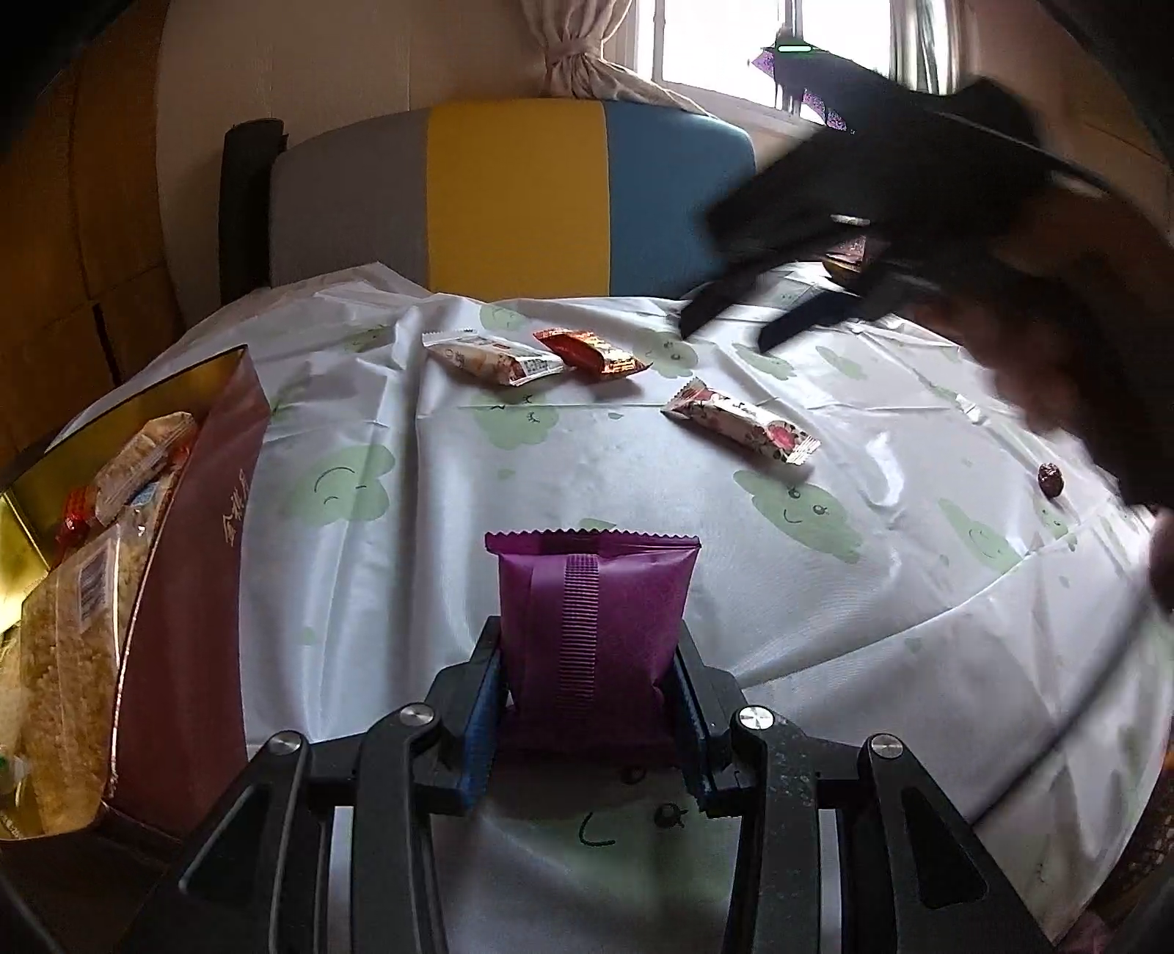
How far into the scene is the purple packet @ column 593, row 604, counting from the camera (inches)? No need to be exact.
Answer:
roughly 4 in
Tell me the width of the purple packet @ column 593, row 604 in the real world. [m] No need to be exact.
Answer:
roughly 0.04 m
